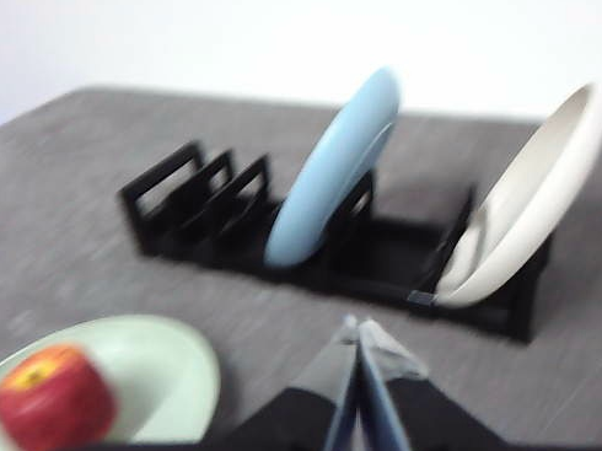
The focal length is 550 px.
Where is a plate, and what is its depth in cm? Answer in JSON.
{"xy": [351, 144], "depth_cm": 40.9}
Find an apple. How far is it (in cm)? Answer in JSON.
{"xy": [53, 403], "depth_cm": 35.3}
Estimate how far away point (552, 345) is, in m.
0.440
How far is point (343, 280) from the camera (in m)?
0.498
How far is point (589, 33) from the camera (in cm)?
70.7
